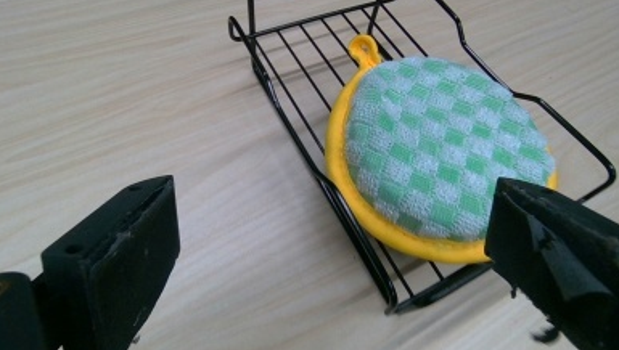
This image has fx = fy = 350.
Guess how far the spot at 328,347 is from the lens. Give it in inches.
about 7.2 in

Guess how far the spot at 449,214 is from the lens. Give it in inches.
about 6.1 in

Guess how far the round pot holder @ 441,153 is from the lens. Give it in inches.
about 6.6 in

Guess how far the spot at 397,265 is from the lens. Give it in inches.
about 8.1 in

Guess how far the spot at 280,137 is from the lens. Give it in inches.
about 9.5 in

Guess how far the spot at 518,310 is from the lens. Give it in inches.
about 7.9 in

